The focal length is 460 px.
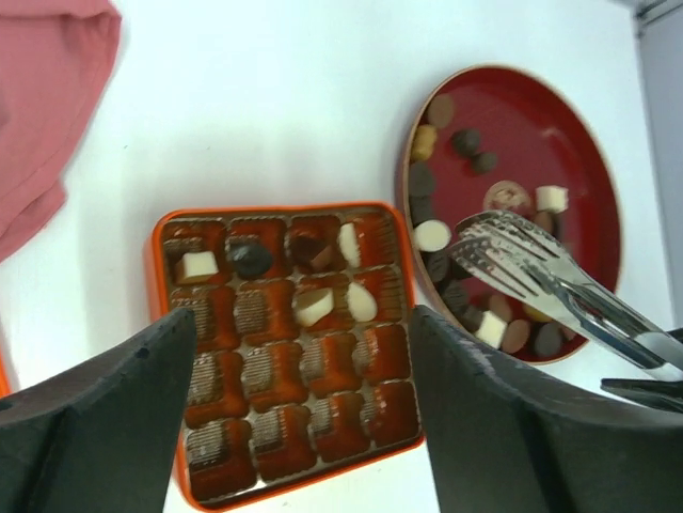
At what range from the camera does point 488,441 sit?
8.8cm

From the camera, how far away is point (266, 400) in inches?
12.19

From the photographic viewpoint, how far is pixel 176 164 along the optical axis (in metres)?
0.33

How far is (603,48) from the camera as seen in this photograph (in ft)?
2.05

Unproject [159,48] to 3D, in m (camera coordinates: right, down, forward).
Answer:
(-0.138, -0.157, 0.338)

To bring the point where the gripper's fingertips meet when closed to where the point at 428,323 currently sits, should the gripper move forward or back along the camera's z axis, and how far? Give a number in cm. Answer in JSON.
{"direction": "back", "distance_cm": 2.0}

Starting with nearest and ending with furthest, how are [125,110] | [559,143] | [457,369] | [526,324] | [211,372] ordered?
[457,369] → [211,372] → [125,110] → [526,324] → [559,143]

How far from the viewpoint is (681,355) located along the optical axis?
280 millimetres

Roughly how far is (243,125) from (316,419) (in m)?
0.23

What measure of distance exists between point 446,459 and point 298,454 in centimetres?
21.8

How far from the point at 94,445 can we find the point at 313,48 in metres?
0.40

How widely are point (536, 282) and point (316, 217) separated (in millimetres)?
152

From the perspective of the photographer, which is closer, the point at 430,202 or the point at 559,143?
the point at 430,202

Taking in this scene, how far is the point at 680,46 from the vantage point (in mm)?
701

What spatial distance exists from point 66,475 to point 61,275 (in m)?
0.26

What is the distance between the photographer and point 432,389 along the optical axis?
0.12 metres

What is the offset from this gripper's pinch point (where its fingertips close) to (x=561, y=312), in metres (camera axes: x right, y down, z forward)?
(0.134, 0.012, 0.113)

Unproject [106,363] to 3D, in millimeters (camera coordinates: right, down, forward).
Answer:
(-49, 22, 92)

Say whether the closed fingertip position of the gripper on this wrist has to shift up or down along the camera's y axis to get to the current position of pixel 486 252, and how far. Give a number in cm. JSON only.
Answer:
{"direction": "up", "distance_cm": 2.1}

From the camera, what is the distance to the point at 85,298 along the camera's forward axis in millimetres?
293

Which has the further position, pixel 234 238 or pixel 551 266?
pixel 234 238

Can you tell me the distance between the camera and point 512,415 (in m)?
0.08

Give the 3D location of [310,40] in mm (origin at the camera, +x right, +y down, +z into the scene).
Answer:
(-28, -191, 405)

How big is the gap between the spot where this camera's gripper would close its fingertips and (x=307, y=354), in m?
0.19

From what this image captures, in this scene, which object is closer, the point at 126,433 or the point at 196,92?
the point at 126,433

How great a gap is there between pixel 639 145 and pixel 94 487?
73.3cm

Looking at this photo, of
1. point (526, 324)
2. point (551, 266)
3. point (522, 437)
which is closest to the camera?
point (522, 437)
